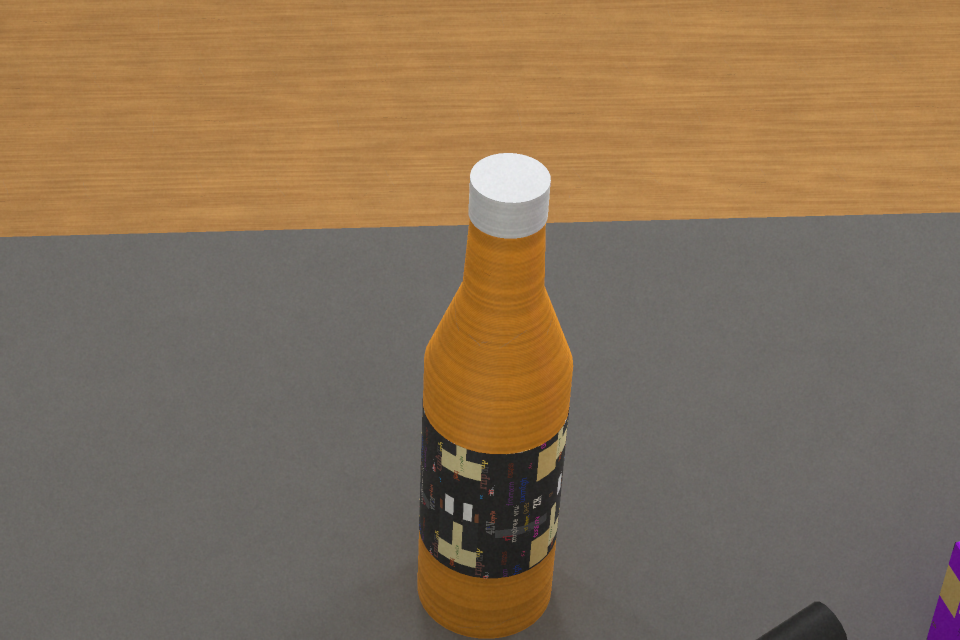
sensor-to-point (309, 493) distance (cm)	94
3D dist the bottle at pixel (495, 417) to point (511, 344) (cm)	3
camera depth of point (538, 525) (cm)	84
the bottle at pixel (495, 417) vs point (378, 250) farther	point (378, 250)
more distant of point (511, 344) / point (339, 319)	point (339, 319)
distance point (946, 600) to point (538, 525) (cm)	18
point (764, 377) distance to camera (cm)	101
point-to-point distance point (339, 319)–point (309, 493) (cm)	12
